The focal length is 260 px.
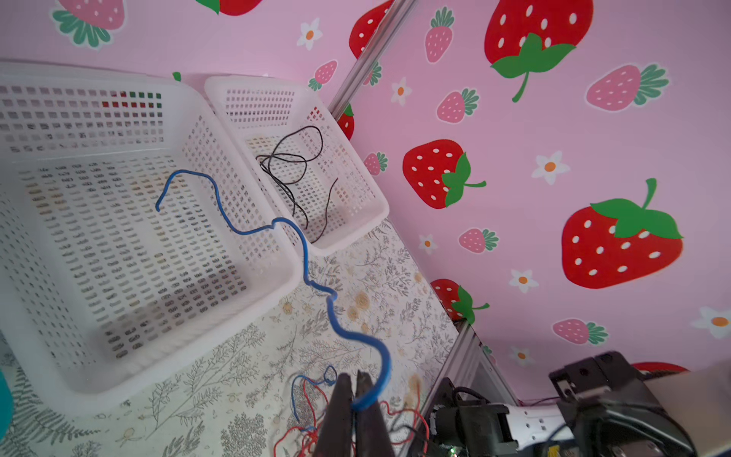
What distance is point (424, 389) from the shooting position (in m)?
0.562

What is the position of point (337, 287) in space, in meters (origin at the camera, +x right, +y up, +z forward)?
(-0.037, -0.094, 0.537)

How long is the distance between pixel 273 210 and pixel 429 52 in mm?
522

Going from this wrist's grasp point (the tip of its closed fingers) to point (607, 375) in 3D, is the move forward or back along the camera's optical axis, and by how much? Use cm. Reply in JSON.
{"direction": "forward", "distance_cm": 13.3}

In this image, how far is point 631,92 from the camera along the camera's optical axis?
434mm

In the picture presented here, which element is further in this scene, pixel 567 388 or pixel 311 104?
pixel 311 104

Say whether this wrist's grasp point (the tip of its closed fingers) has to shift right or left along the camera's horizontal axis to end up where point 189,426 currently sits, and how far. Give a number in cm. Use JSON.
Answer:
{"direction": "left", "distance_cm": 20.6}

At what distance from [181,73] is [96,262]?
32.6 cm

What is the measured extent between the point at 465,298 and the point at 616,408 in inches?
22.97

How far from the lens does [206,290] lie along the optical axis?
38.6 cm

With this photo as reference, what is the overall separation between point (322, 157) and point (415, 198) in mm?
292

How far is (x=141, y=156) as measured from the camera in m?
0.408

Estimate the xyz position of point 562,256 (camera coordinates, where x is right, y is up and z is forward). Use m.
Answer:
(0.462, -0.034, 0.567)

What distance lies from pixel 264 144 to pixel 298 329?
1.252 ft

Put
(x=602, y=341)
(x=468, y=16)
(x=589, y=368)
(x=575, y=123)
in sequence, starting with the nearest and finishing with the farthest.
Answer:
(x=589, y=368), (x=575, y=123), (x=468, y=16), (x=602, y=341)

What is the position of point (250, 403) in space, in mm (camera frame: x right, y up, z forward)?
(-149, -218, 365)

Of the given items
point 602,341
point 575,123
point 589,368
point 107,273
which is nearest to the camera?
point 589,368

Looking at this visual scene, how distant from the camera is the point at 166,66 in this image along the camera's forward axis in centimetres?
42.7

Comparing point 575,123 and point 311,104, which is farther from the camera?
point 311,104

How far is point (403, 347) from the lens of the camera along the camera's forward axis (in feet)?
1.893

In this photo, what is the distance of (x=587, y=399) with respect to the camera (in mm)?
188

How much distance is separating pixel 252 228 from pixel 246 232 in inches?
0.45

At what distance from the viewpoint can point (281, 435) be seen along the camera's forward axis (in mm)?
371

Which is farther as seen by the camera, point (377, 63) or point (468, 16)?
point (377, 63)

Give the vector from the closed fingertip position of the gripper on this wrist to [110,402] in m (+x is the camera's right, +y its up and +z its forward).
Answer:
(-0.209, -0.079, 0.125)

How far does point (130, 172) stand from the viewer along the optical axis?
0.390 metres

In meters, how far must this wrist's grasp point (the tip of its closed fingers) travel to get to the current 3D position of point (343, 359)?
0.416
